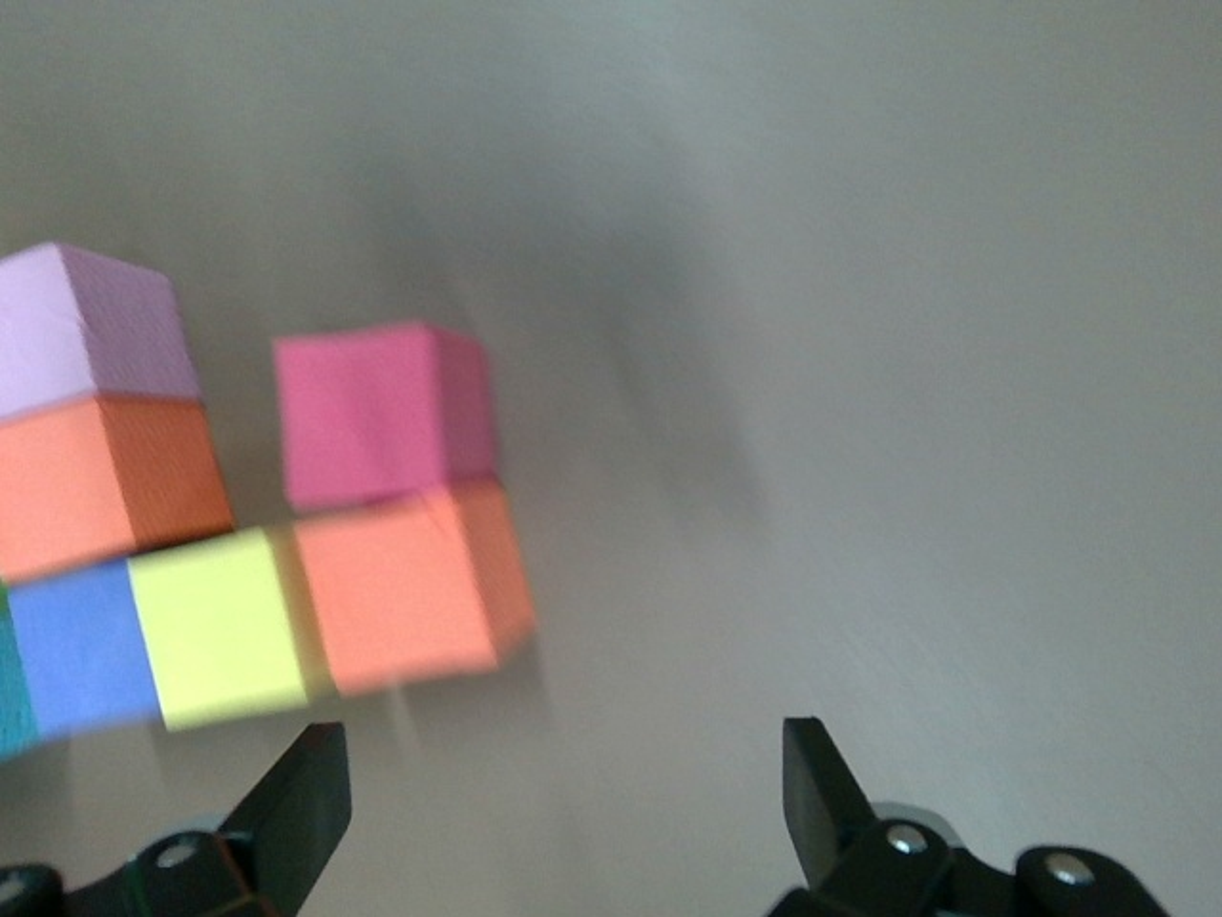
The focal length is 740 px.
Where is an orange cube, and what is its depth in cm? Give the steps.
Position in the image: (107, 476)
Opposite edges: (80, 399), (118, 555)
Size in pixels = sqrt((118 - 80)^2 + (555 - 399)^2) = 161 px
True size ≈ 6.2 cm
Depth = focal length * true size / size in pixels = 740 * 6.2 / 161 = 28.5 cm
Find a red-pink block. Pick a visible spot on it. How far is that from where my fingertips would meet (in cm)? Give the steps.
Where the fingertips would meet: pixel (566, 730), depth ≈ 16.4 cm
Red-pink block: pixel (384, 405), depth ≈ 26.0 cm
Ahead = object depth - fingertip depth = 26.0 - 16.4 = 9.6 cm
Right of the fingertips ≈ -7.1 cm
Down from the fingertips ≈ -7.9 cm
Straight-line distance = sqrt(ahead^2 + right^2 + down^2) = sqrt(9.6^2 + (-7.1)^2 + (-7.9)^2) = 14.3 cm
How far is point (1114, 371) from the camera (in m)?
0.275
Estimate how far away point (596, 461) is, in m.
0.308
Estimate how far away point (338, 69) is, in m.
0.321
